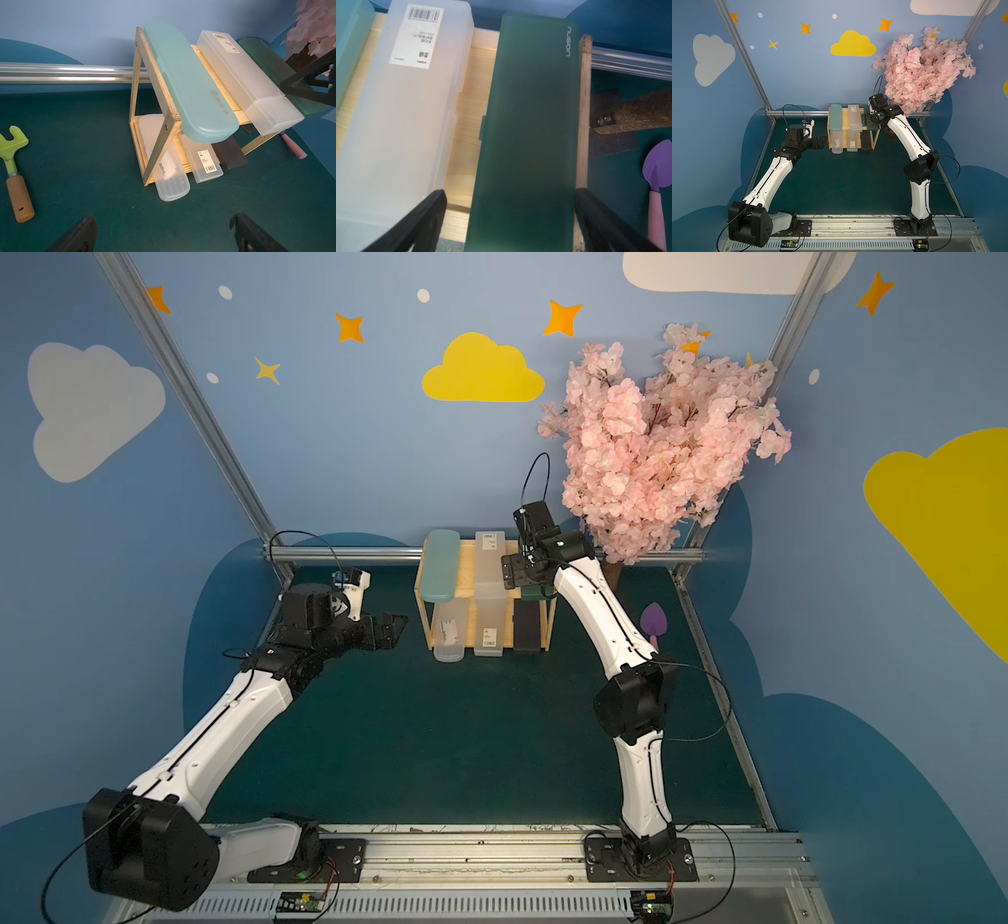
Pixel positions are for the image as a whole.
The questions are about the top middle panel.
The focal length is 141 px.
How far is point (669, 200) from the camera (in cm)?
32.1
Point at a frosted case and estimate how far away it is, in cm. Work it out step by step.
Position in the image: (397, 108)
Edges: (353, 114), (450, 149)
Size in pixels = √((450 − 353)² + (149 − 114)²) = 103 px
Physical size ≈ 8.3 cm
Depth = focal length × physical size ÷ size in pixels = 141 × 8.3 ÷ 103 = 11.4 cm
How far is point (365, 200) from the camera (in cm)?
10.1
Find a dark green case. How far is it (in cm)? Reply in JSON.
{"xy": [528, 131], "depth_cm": 11.0}
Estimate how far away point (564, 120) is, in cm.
11.3
